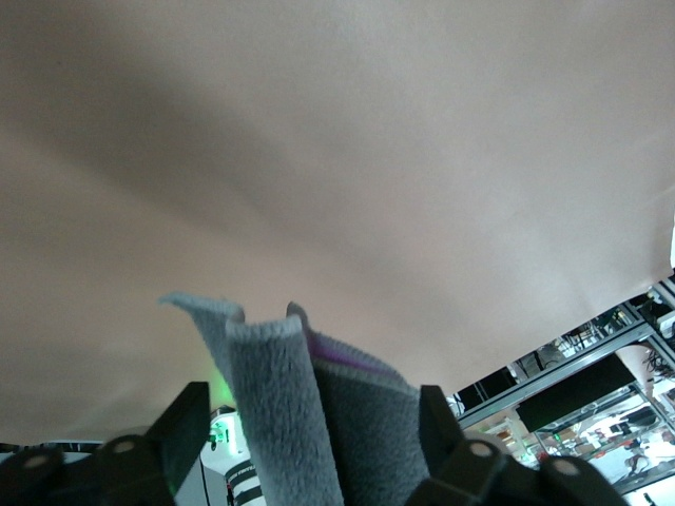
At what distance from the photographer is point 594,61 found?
18.94 inches

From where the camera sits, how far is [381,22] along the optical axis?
368 mm

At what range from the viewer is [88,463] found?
0.111 metres

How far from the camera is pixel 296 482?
0.473ft

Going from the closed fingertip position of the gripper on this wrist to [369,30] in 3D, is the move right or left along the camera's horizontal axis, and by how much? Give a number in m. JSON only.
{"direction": "right", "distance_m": 0.037}

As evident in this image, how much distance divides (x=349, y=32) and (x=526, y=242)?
0.543 m

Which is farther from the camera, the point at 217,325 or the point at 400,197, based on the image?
the point at 400,197

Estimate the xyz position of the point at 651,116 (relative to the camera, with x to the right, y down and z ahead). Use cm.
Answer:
(45.5, -20.7, 59.4)

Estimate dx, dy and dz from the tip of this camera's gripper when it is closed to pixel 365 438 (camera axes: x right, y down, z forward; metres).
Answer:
(0.020, 0.011, 0.002)

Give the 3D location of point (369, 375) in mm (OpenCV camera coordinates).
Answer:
(12, 49, 168)

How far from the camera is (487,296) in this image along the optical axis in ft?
2.858

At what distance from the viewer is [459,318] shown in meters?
0.907

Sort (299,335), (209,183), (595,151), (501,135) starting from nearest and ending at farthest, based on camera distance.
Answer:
(299,335) < (209,183) < (501,135) < (595,151)

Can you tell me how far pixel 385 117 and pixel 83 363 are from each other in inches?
21.45

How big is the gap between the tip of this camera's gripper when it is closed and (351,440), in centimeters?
1.9

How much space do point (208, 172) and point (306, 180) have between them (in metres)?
0.110

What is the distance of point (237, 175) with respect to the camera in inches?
17.29

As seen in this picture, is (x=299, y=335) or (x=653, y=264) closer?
(x=299, y=335)

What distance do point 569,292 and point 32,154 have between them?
3.535ft

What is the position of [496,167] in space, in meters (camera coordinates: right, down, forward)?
(0.215, -0.125, 0.564)

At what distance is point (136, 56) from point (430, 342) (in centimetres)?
81.5

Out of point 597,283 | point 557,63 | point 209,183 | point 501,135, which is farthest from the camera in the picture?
point 597,283

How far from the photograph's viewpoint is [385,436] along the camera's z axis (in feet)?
0.548

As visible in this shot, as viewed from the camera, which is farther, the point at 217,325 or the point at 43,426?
the point at 43,426

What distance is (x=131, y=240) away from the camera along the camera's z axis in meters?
0.460

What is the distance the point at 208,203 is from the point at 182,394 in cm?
34.4

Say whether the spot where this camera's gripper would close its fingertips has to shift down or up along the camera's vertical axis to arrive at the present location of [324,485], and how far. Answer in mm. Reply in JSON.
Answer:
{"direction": "down", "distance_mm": 21}
